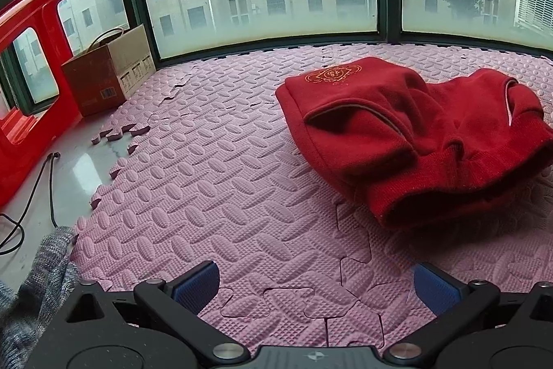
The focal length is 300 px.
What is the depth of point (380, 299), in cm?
18.3
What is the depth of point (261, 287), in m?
0.195
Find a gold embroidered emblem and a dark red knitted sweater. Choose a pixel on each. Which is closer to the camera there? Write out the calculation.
Gold embroidered emblem: at (331, 74), depth ≈ 30.5 cm
Dark red knitted sweater: at (417, 132), depth ≈ 22.8 cm
Compare the depths: 22.8 < 30.5
Answer: dark red knitted sweater
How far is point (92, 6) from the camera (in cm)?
51.5
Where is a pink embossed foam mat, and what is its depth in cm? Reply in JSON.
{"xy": [234, 181], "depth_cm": 28.4}
